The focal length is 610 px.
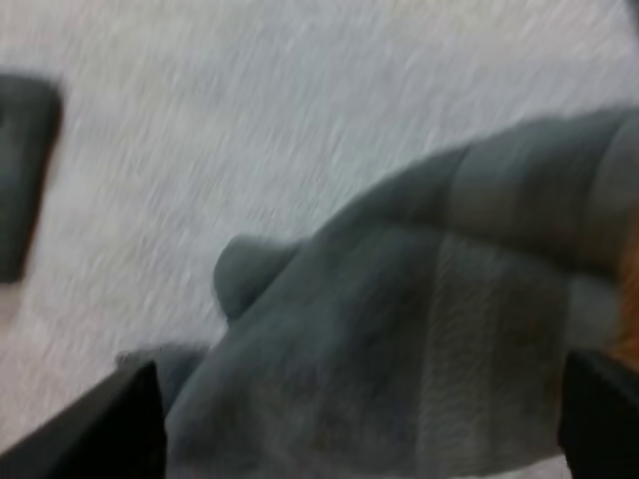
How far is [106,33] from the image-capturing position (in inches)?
15.94

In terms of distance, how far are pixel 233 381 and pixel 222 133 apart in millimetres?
165

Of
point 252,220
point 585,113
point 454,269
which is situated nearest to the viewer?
point 454,269

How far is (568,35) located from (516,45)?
25 millimetres

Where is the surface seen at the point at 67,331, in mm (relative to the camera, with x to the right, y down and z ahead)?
(-162, 52, 384)

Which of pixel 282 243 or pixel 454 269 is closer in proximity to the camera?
pixel 454 269

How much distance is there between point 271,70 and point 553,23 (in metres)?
0.156

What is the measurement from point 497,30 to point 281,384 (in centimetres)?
21.3

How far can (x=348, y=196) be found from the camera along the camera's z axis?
1.100ft

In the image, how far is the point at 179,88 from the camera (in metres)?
0.380

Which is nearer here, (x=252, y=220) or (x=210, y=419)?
(x=210, y=419)

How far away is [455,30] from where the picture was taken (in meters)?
0.328

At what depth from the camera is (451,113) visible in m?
0.323

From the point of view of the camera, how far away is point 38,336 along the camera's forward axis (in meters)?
0.391

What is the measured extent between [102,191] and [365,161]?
6.83 inches

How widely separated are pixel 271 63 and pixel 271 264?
12.4cm

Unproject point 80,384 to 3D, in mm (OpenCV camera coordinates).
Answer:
(-151, 83, 375)

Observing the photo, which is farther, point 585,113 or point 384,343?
point 585,113

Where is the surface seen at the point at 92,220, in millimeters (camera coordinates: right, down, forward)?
(-149, -18, 389)

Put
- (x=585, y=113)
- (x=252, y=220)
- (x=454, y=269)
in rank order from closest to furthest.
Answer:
(x=454, y=269), (x=585, y=113), (x=252, y=220)

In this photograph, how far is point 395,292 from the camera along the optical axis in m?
0.249

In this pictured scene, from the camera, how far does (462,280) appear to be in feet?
0.797

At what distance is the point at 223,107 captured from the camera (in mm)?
369
